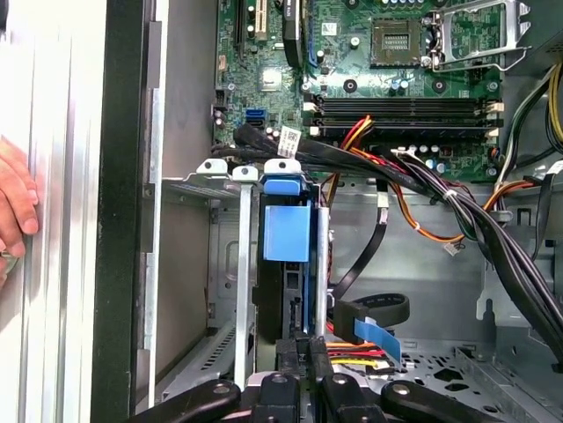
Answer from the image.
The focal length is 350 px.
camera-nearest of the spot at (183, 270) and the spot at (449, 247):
The spot at (183, 270).
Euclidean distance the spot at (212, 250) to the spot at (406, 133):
197 millimetres.
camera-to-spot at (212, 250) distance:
325 millimetres.
